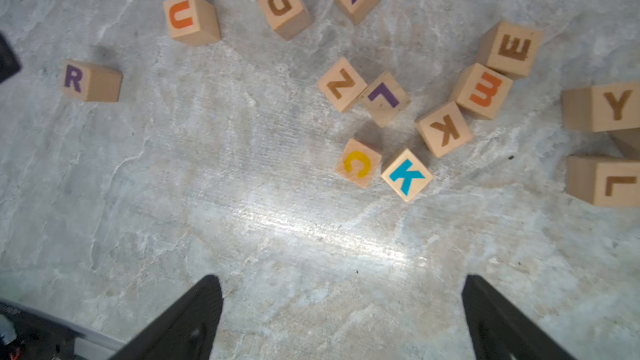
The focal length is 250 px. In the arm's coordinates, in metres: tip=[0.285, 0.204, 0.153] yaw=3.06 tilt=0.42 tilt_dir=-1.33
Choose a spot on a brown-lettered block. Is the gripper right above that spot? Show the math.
Brown-lettered block: pixel (605, 180)
Spot straight below the gripper: (369, 191)
Offset right in the picture ~ 0.168 m
Offset up in the picture ~ 0.022 m
Picture right, in the arm's axes = (cos(yaw), sin(yaw)) = (cos(3.06), sin(3.06)) = (-0.997, 0.082)
Picture up, in the arm's axes = (-sin(yaw), cos(yaw)) = (-0.082, -0.997)
Move = offset right * picture right + offset up * picture up = 0.168 * (-0.997, 0.082) + 0.022 * (-0.082, -0.997) = (-0.169, -0.008) m
Target = tip + move = (0.285, 0.204) + (-0.169, -0.008) = (0.116, 0.196) m
Length of the move = sqrt((-0.169)**2 + (-0.008)**2) = 0.169 m
Lined up (within 0.02 m)? 0.169 >= 0.02, so no
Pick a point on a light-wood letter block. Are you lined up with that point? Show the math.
Light-wood letter block: pixel (192, 23)
Spot straight below the gripper: (369, 191)
Offset right in the picture ~ -0.146 m
Offset up in the picture ~ 0.135 m
Picture right, in the arm's axes = (cos(yaw), sin(yaw)) = (cos(3.06), sin(3.06)) = (-0.997, 0.082)
Picture up, in the arm's axes = (-sin(yaw), cos(yaw)) = (-0.082, -0.997)
Move = offset right * picture right + offset up * picture up = -0.146 * (-0.997, 0.082) + 0.135 * (-0.082, -0.997) = (0.134, -0.147) m
Target = tip + move = (0.285, 0.204) + (0.134, -0.147) = (0.419, 0.057) m
Length of the move = sqrt(0.134**2 + (-0.147)**2) = 0.199 m
Lined up (within 0.02 m)? 0.199 >= 0.02, so no
